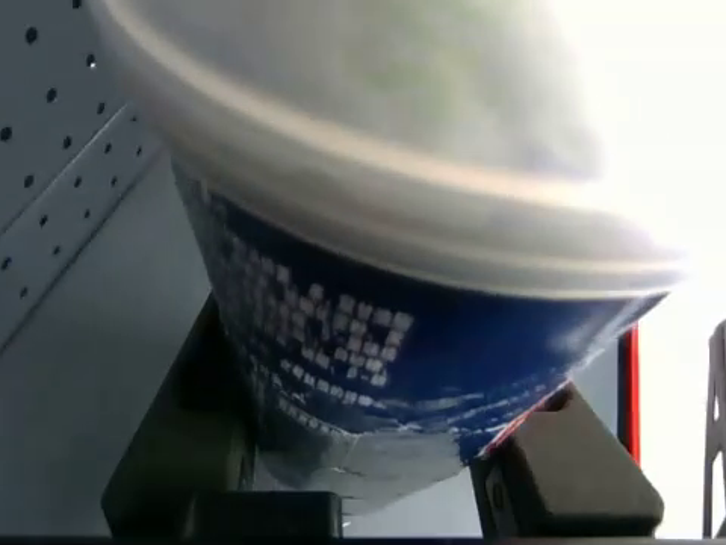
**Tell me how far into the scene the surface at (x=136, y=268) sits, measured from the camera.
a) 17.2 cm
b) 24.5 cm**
b)

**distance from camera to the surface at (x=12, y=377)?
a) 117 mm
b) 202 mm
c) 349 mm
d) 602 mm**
b)

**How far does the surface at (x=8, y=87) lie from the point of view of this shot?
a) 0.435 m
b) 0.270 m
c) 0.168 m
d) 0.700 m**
c)

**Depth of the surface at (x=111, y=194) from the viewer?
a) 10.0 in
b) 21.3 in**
a)

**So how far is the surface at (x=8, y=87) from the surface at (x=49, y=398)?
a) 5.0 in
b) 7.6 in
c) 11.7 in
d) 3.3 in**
a)

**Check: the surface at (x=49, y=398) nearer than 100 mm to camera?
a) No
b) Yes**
a)

